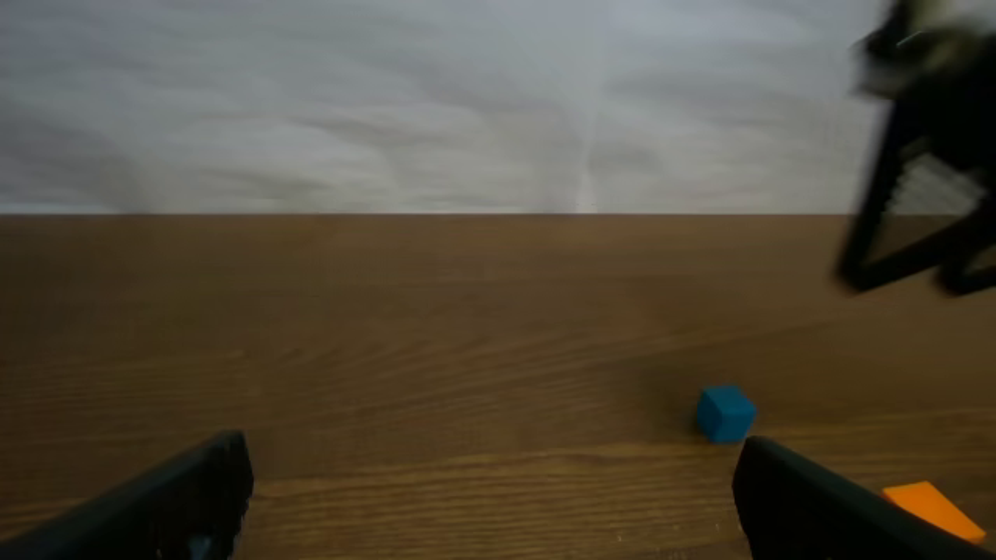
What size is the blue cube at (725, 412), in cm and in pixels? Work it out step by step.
Physical size ≈ 3.8 cm
Opposite edges: (725, 386), (725, 442)
Size in the image = 442 − 386 = 56 px
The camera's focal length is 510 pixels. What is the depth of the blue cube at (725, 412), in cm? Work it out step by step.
Depth = focal length × physical size / size in the image = 510 × 3.8 / 56 = 34.6 cm
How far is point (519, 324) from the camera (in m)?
0.451
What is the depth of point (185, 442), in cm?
31.2
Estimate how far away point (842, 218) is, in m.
0.755
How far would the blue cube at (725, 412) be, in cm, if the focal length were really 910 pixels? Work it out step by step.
Depth = focal length × physical size / size in the image = 910 × 3.8 / 56 = 61.8 cm
